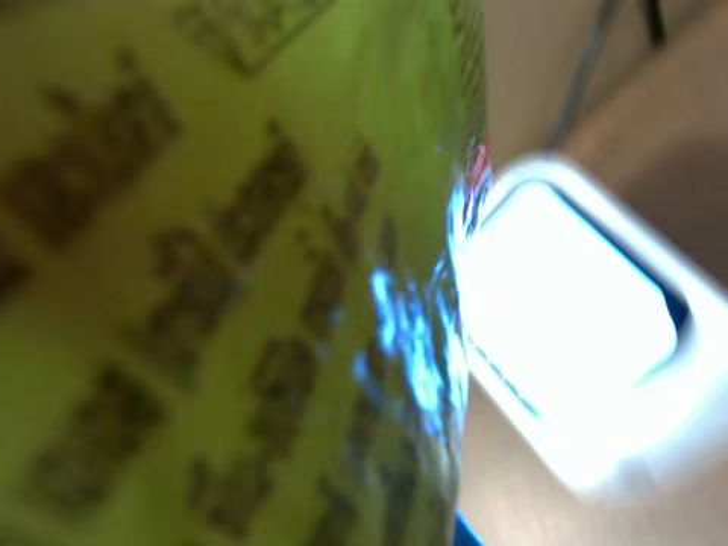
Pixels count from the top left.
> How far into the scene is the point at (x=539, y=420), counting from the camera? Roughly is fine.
20 cm
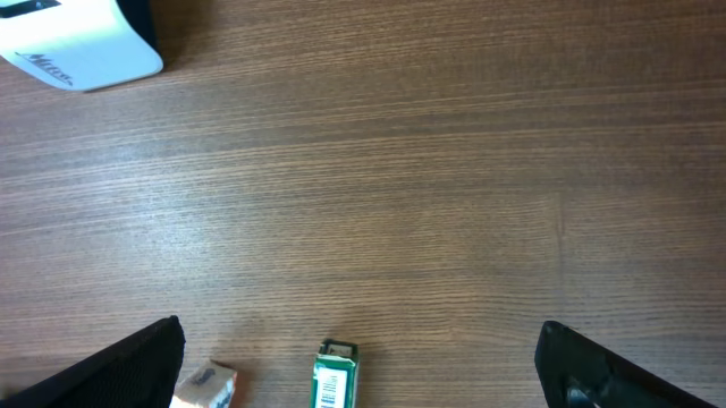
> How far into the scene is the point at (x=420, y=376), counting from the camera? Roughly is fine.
25 cm
